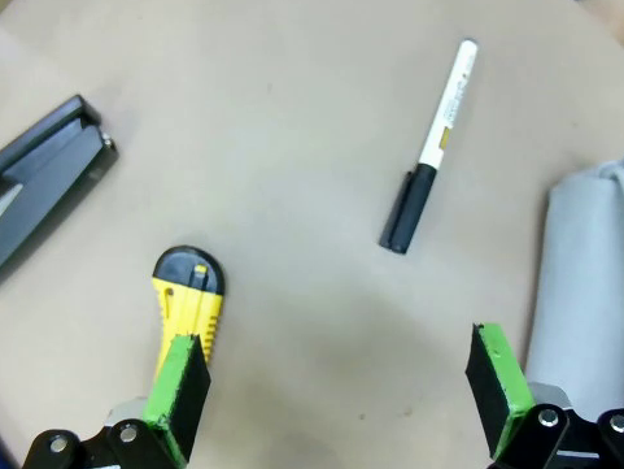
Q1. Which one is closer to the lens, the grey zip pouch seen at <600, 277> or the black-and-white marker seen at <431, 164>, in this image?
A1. the grey zip pouch

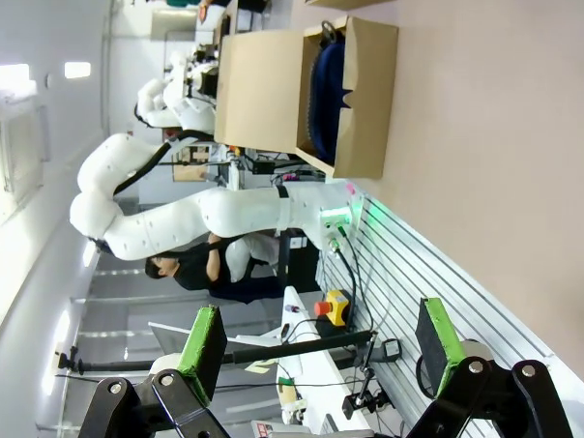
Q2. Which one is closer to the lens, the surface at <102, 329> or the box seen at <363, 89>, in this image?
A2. the box seen at <363, 89>

